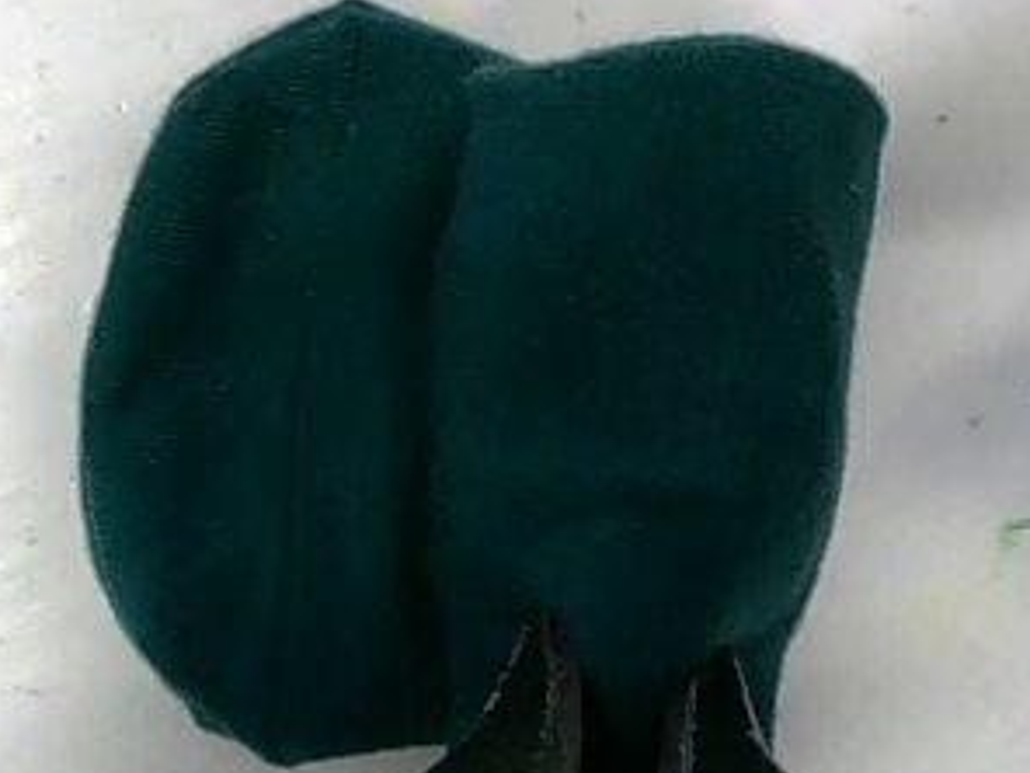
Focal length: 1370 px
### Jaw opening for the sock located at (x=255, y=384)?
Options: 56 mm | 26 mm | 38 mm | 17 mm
38 mm

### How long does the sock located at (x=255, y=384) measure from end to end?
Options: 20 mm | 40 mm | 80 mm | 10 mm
80 mm

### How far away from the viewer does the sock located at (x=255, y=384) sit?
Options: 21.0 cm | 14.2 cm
14.2 cm

